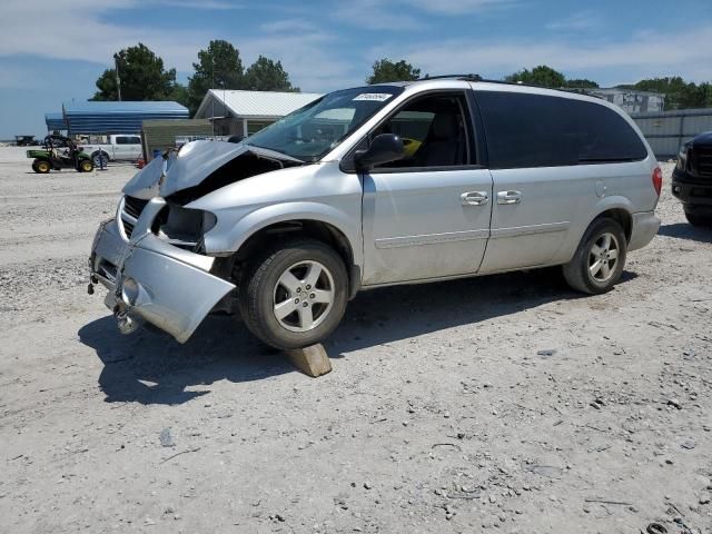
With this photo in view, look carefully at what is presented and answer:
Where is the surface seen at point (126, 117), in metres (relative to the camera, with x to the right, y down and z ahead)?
(-18.23, -11.87, 47.50)

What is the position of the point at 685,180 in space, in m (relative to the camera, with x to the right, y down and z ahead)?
(4.84, -1.26, 8.78)

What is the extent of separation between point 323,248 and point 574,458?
6.65 feet

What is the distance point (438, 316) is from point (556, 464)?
2350 millimetres

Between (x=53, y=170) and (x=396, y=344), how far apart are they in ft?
97.3

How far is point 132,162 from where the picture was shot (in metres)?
36.0

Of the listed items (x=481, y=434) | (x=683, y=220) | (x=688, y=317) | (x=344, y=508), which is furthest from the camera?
(x=683, y=220)

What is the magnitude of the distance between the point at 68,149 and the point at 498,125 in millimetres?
28251

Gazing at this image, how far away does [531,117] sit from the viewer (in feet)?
17.0

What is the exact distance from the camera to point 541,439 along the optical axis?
10.6 feet

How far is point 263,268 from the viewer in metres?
3.88

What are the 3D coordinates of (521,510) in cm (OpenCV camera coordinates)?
(73, 108, 266)

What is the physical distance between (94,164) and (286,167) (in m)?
28.3

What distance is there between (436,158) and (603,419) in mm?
2383

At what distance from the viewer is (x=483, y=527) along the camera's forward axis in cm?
255

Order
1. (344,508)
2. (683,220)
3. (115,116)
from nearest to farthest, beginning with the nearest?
(344,508)
(683,220)
(115,116)

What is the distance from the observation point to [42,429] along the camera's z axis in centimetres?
335

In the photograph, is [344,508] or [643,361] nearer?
[344,508]

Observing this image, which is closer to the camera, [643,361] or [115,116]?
[643,361]

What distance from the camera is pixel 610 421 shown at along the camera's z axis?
11.2 feet

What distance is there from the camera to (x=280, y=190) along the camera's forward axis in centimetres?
391

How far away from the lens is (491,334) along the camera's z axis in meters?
4.82

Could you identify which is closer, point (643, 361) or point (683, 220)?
point (643, 361)
